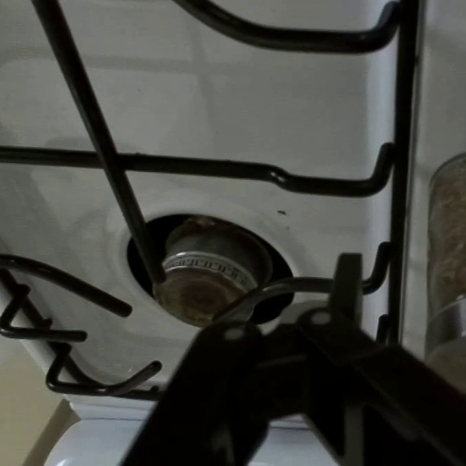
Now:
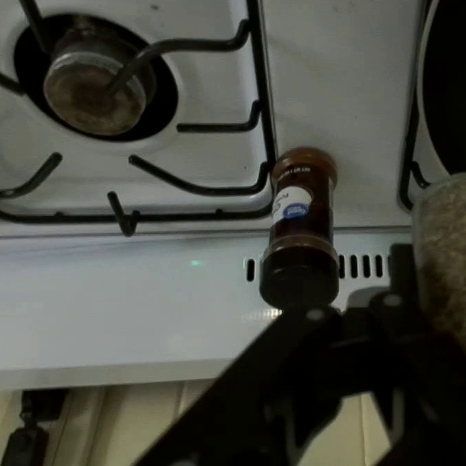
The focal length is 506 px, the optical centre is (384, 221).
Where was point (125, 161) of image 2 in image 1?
hidden
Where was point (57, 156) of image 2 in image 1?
[157, 364]
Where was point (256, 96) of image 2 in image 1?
[385, 307]
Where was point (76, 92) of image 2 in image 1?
[186, 291]
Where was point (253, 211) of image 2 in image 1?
hidden
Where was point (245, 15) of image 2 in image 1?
[386, 232]
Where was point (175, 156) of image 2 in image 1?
hidden
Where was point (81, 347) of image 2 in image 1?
out of view
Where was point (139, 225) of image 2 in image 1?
hidden
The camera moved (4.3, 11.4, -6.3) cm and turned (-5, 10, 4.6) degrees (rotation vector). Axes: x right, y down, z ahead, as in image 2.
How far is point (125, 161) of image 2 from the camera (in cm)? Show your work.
In image 1: hidden, so can't triangulate
Depth by eye ~ 39.2 cm
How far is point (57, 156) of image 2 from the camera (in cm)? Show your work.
In image 1: (157, 364)
Lens distortion: small
With the camera's turn undone = (157, 364) rotated by (5, -10, -4.6) degrees = (60, 351)
Shift in y = 351 - 156 = 195 px
Pixels from centre = 351 - 221 = 130 px
Depth = (focal length * move down - pixels from centre * move ahead) / shift = (506 * 11.4 - 130 * (-6.3)) / 195 = (5768.4 - (-819)) / 195 = 6587.4 / 195 = 33.8 cm
